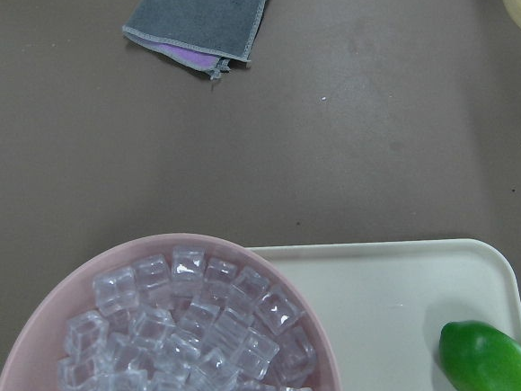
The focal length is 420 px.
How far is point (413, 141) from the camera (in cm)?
37.6
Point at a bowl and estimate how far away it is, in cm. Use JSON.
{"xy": [29, 371], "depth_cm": 25.6}
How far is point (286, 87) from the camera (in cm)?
40.4
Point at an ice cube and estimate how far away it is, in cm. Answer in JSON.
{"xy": [114, 286], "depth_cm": 27.0}
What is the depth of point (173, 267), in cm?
27.0
